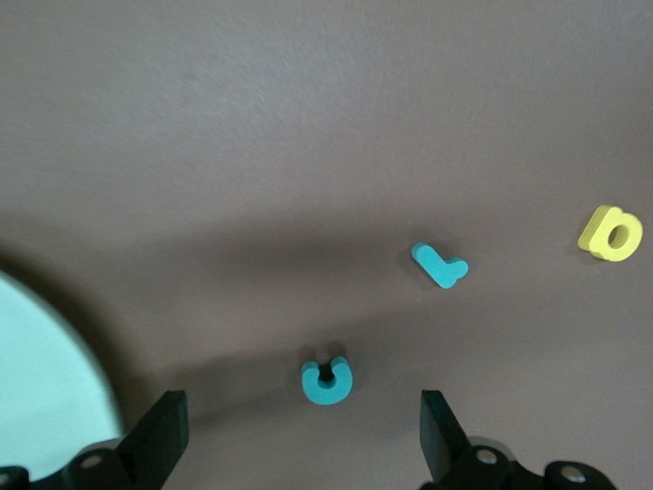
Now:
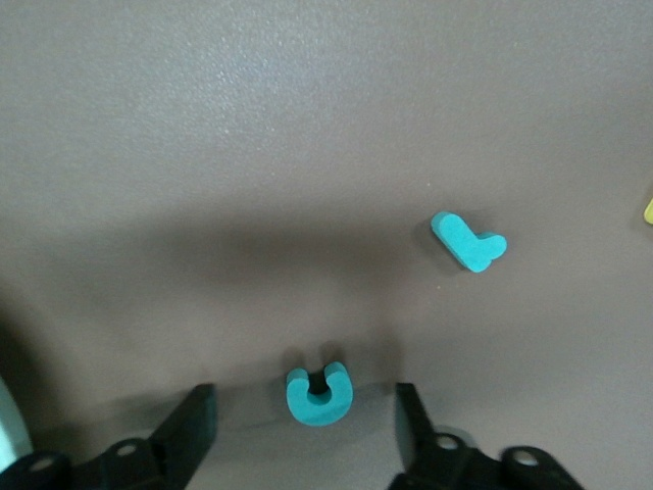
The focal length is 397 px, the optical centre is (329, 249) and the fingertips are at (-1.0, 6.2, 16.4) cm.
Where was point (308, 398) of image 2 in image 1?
[318, 383]
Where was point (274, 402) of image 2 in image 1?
[292, 385]
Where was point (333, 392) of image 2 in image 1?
[337, 379]
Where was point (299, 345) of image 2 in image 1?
[312, 342]
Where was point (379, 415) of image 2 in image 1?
[373, 398]
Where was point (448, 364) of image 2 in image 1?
[427, 358]
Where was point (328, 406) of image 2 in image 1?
[333, 390]
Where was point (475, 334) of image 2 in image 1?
[447, 335]
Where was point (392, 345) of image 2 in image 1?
[383, 343]
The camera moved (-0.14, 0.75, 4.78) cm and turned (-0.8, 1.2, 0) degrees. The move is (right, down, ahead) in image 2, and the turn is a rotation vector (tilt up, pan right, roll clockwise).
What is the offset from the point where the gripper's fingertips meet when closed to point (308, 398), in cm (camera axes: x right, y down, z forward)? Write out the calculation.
Same point in image 1: (318, 383)
Lens distortion: small
Corrected for the turn = (318, 383) rotated by (0.8, -1.2, 0) degrees = (310, 377)
Shift in y = 377 − 398 = -21 px
Pixels from centre = 377 − 249 = 128 px
Depth = (focal length × move down − pixels from centre × move ahead) / shift = (397 × 0.75 − 128 × 4.78) / (-21) = (297.75 − 611.84) / (-21) = -314.09 / (-21) = 15.0 cm
Right of the camera = (x − centre x) × depth / focal length = (308 − 329) × 15.0 / 397 = -0.8 cm
Down from the camera = (y − centre y) × depth / focal length = (398 − 249) × 15.0 / 397 = 5.6 cm
Offset = (right, down, depth) − fingertips = (-0.8, 5.6, 15.0) − (-1.0, 6.2, 16.4) = (0.2, -0.6, -1.4) cm
Is that point where the fingertips would close? yes
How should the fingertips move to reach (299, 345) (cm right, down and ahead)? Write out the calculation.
Same point in image 1: (312, 342)
Lens distortion: small
Corrected for the turn = (312, 342) rotated by (0.8, -1.2, 0) degrees = (304, 336)
Shift in y = 336 − 345 = -9 px, too small to triangulate
Depth ≈ 14.7 cm
Right of the camera = (x − centre x) × depth / focal length = (299 − 329) × 14.7 / 397 = -1.1 cm
Down from the camera = (y − centre y) × depth / focal length = (345 − 249) × 14.7 / 397 = 3.6 cm
Offset = (right, down, depth) − fingertips = (-1.1, 3.6, 14.7) − (-1.0, 6.2, 16.4) = (-0.1, -2.6, -1.7) cm
Is that point where the fingertips would close? no
